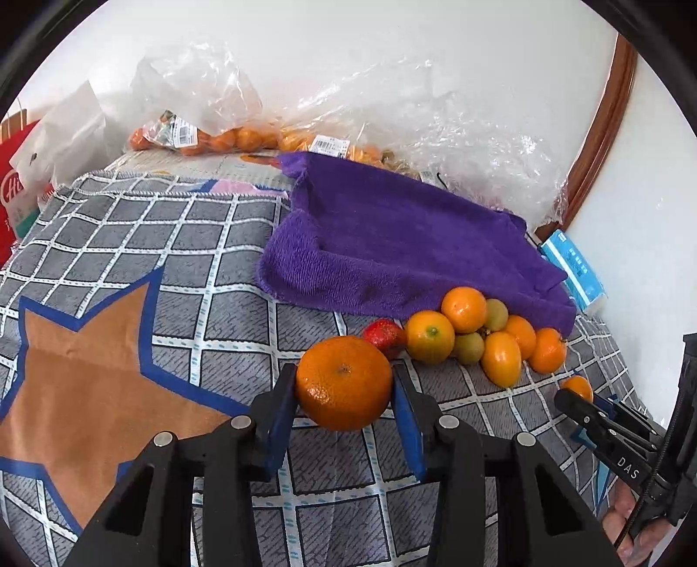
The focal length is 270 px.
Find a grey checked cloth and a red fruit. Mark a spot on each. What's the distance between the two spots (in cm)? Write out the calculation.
Grey checked cloth: pixel (174, 244), depth ≈ 16.5 cm
Red fruit: pixel (384, 334), depth ≈ 14.7 cm
Offset in the image plane ≈ 15.8 cm
Depth offset = 16.5 − 14.7 = 1.8 cm
Straight-line distance = √(offset in the image plane² + depth offset²) = √(15.8² + 1.8²) = 15.9 cm
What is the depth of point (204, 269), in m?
0.16
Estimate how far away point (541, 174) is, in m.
0.31
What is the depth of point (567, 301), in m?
0.25
